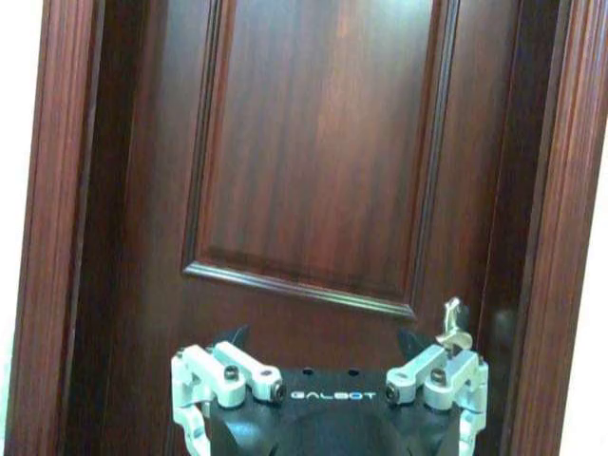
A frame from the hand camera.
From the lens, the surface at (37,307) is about 459 millimeters away.
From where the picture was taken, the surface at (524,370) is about 465 millimeters away.
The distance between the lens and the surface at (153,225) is 565 millimeters.
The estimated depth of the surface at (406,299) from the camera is 574 millimeters.
